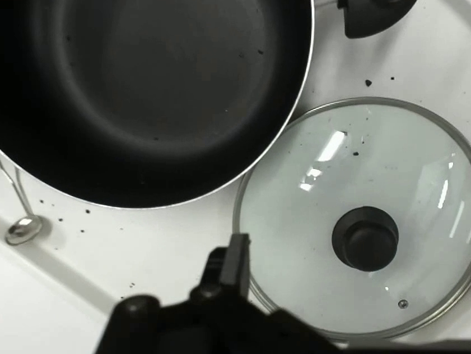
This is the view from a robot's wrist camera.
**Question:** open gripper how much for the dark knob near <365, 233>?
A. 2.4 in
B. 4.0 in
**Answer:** A

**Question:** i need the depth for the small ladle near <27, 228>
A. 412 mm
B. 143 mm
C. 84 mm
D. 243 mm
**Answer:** A

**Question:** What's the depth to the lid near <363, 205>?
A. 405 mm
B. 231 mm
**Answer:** A

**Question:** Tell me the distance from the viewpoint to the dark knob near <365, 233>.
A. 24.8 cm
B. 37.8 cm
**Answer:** B

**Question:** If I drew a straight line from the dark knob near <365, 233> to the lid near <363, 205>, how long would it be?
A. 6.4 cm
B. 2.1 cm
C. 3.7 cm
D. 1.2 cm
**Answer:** C

